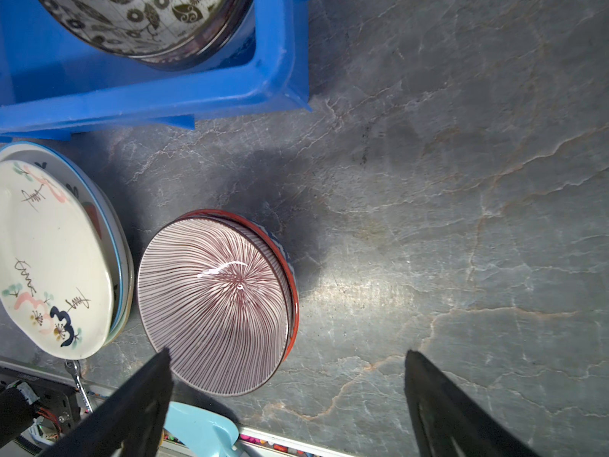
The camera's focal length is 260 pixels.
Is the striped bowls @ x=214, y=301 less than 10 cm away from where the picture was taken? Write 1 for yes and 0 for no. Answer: 0
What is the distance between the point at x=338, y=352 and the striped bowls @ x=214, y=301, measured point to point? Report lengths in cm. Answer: about 11 cm
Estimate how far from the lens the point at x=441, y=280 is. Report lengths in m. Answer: about 0.19 m
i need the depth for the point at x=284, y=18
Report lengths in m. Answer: about 0.09 m
